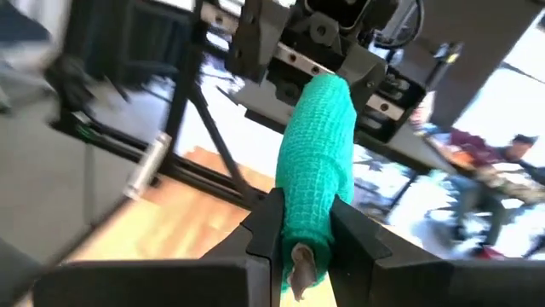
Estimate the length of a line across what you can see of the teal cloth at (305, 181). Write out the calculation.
True size ≈ 2.9 cm
Edges: (276, 181), (352, 183)
Apparent size = √((352 - 276)² + (183 - 181)²) = 76 px
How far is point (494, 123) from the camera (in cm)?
308.8
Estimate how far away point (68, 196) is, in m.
1.380
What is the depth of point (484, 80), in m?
2.928
